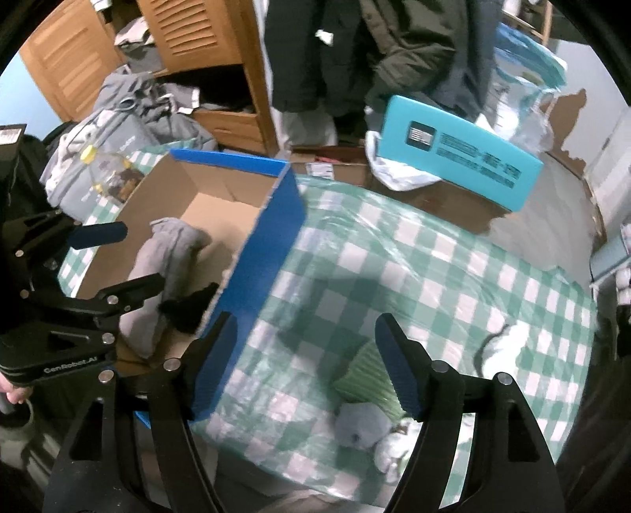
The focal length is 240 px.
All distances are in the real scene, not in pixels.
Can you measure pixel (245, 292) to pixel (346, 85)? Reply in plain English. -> Between pixel (245, 292) and pixel (346, 85), the distance is 46.9 cm.
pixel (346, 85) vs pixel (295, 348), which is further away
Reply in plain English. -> Out of pixel (346, 85) and pixel (295, 348), the one further from the camera is pixel (346, 85).
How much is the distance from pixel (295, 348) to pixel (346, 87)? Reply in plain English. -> The distance separating pixel (295, 348) and pixel (346, 87) is roughly 50.8 cm.
